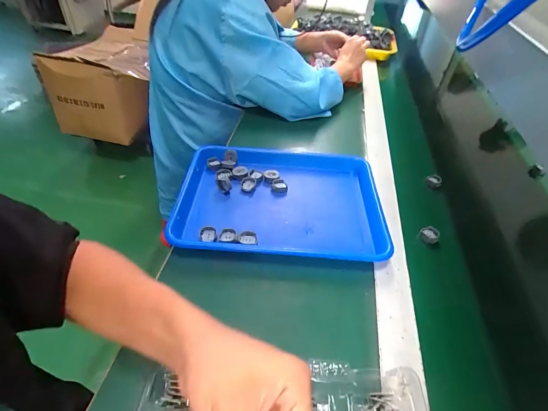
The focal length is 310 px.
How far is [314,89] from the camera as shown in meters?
0.695

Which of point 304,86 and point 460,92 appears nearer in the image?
point 304,86

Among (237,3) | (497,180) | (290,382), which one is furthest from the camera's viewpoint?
(497,180)

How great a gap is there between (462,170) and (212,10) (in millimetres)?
858

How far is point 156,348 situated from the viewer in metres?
0.258

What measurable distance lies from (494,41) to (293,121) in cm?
81.1

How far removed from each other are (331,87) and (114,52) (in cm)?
169.3

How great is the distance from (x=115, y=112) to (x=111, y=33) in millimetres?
776

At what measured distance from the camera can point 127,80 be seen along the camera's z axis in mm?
1572

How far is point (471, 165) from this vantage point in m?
0.968

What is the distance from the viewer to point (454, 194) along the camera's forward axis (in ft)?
3.459

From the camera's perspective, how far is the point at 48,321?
0.303m

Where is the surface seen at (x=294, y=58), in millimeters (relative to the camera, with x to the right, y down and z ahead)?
(45, -323, 691)

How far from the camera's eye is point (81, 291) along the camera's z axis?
0.299 m

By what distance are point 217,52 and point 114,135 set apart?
1.208m

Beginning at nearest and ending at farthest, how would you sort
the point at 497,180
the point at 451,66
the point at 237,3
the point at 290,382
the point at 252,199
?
the point at 290,382
the point at 252,199
the point at 237,3
the point at 497,180
the point at 451,66

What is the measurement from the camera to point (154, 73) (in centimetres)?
79.4

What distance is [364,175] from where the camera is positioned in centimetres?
61.4

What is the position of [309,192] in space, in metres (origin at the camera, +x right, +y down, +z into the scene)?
(0.065, -0.025, 0.576)

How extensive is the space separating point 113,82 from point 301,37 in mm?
1055

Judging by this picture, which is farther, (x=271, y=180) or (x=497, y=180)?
(x=497, y=180)

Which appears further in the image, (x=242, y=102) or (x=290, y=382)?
(x=242, y=102)

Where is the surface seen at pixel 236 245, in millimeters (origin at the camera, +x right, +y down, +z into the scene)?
(-52, 56, 442)
